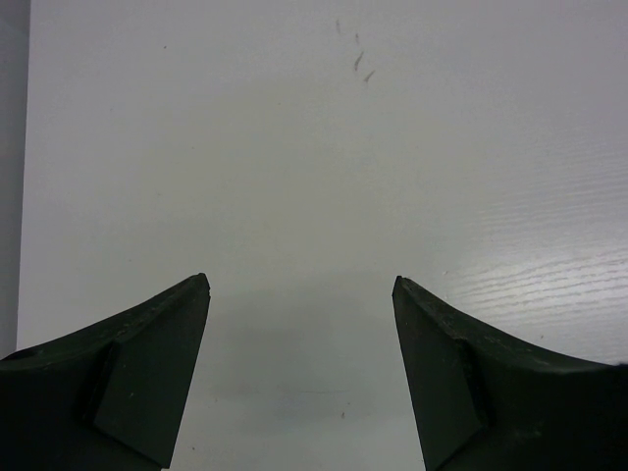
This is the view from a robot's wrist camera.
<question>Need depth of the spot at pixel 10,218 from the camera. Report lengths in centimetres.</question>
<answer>45 cm</answer>
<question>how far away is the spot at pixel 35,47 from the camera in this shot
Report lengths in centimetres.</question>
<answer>42 cm</answer>
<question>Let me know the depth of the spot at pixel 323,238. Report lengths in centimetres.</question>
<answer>30 cm</answer>
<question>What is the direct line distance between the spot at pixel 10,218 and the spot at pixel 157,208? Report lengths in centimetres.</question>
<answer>25 cm</answer>
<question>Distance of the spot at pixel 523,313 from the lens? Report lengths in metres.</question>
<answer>0.25 m</answer>
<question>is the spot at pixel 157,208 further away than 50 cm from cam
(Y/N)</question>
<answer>N</answer>
